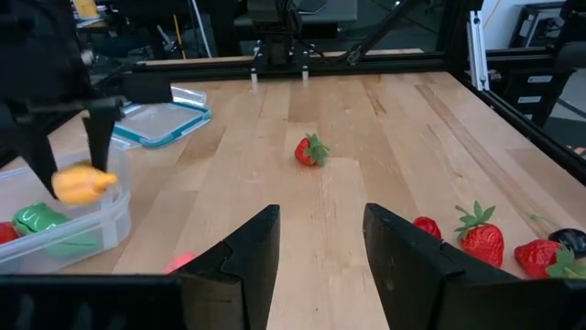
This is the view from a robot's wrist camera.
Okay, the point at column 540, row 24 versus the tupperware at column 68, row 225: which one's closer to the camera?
the tupperware at column 68, row 225
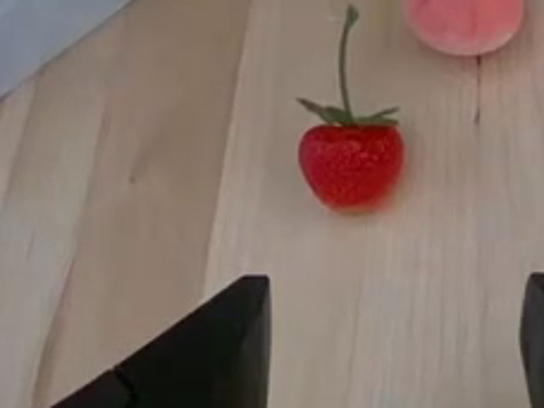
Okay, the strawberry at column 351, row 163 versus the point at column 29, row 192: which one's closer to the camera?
the strawberry at column 351, row 163
